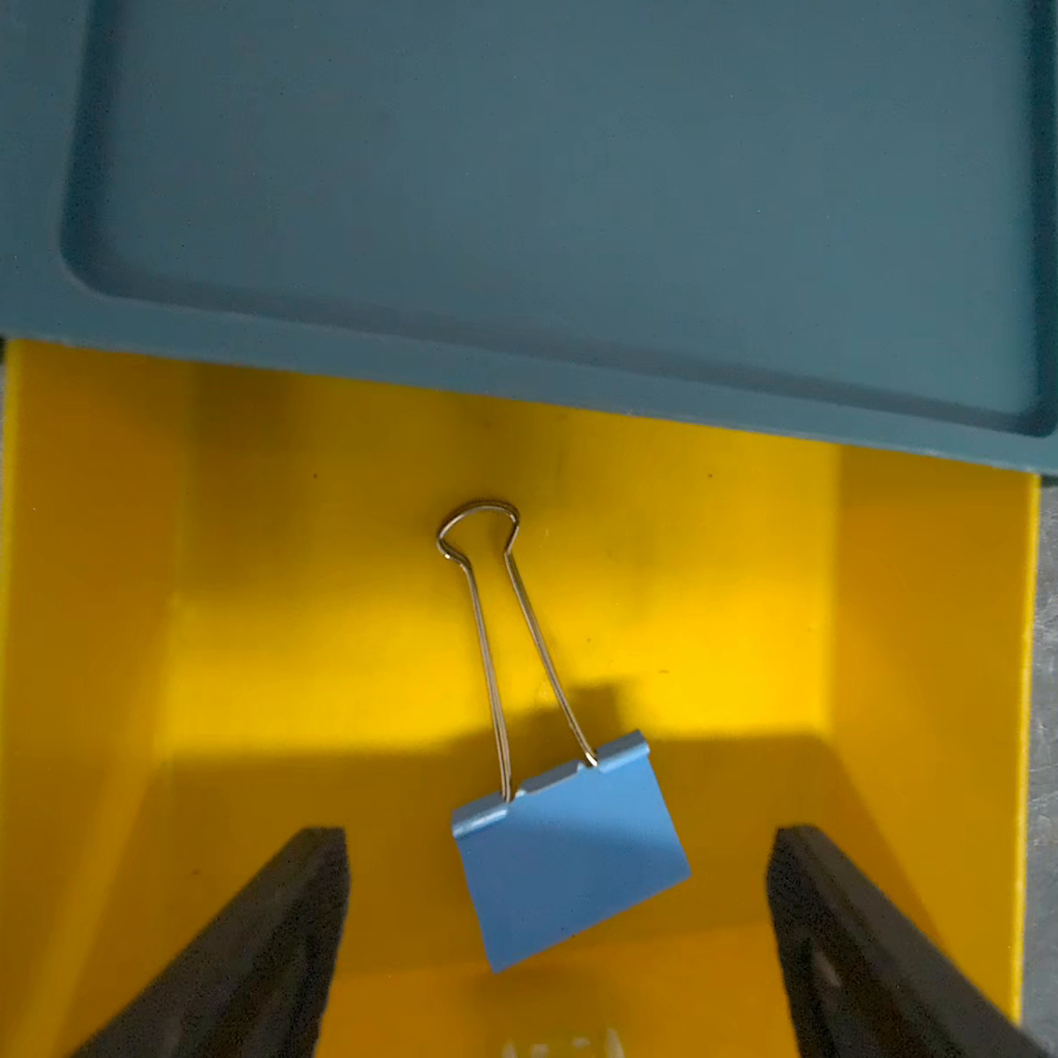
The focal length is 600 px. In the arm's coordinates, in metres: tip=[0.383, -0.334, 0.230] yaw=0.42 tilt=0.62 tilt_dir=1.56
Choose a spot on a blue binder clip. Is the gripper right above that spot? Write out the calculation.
Blue binder clip: at (574, 871)
Spot straight below the gripper: (486, 761)
Gap right in the image ≈ 0.019 m
Gap up in the image ≈ -0.022 m
Image right, in the arm's axes = (cos(yaw), sin(yaw)) = (cos(0.42), sin(0.42)) = (0.913, 0.408)
Image up, in the arm's axes = (-sin(yaw), cos(yaw)) = (-0.408, 0.913)
Move = gap right · image right + gap up · image up = 0.019 · (0.913, 0.408) + (-0.022) · (-0.408, 0.913) = (0.026, -0.012) m
Goal = tip + move = (0.383, -0.334) + (0.026, -0.012) = (0.409, -0.346) m
Length of the move = √(0.026² + (-0.012)²) = 0.029 m
Lined up (within 0.02 m)? 0.029 ≥ 0.02, so no
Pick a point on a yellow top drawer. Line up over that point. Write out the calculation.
Yellow top drawer: at (78, 642)
Spot straight below the gripper: (486, 761)
Gap right in the image ≈ -0.074 m
Gap up in the image ≈ 0.033 m
Image right, in the arm's axes = (cos(yaw), sin(yaw)) = (cos(0.42), sin(0.42)) = (0.913, 0.408)
Image up, in the arm's axes = (-sin(yaw), cos(yaw)) = (-0.408, 0.913)
Move = gap right · image right + gap up · image up = -0.074 · (0.913, 0.408) + 0.033 · (-0.408, 0.913) = (-0.081, 0.000) m
Goal = tip + move = (0.383, -0.334) + (-0.081, 0.000) = (0.302, -0.334) m
Length of the move = √((-0.081)² + 0.000²) = 0.081 m
Lined up to begin with (within 0.02 m)? 0.081 ≥ 0.02, so no
